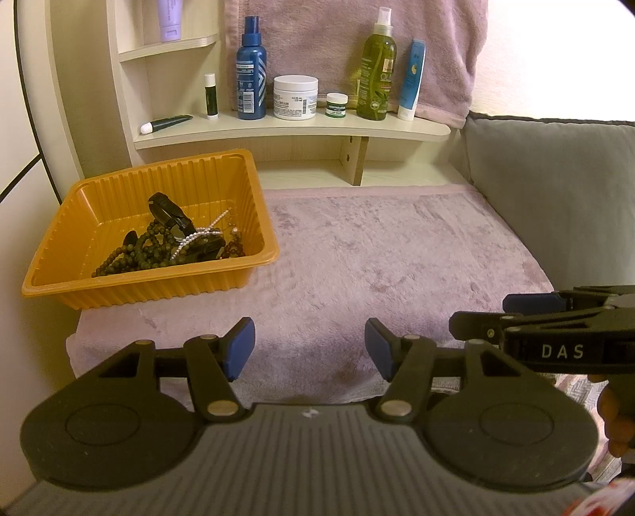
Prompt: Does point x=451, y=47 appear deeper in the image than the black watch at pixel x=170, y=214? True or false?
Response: True

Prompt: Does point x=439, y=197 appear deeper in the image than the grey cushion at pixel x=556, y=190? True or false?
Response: True

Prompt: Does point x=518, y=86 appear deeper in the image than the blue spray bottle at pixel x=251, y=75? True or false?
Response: True

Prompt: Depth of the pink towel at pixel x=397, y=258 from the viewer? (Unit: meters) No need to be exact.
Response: The pink towel at pixel x=397, y=258 sits 0.35 m from the camera.

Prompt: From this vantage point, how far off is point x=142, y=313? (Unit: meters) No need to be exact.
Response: Point x=142, y=313 is at a depth of 0.26 m.

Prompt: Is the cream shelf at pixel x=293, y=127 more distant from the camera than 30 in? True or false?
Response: False

